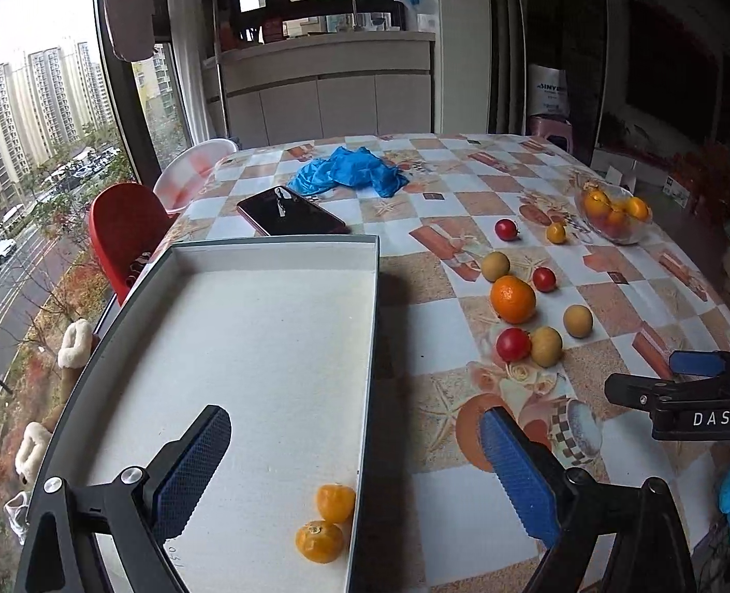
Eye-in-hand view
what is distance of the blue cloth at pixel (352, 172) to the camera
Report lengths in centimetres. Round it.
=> Maybe 41 cm.
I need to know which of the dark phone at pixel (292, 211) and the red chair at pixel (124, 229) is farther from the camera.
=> The red chair is farther.
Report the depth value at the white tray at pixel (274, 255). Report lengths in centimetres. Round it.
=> It's 27 cm away.
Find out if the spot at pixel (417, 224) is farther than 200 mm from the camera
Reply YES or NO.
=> YES
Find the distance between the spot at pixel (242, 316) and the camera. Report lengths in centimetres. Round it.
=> Approximately 25 cm.
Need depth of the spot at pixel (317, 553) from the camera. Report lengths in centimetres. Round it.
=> 11 cm.
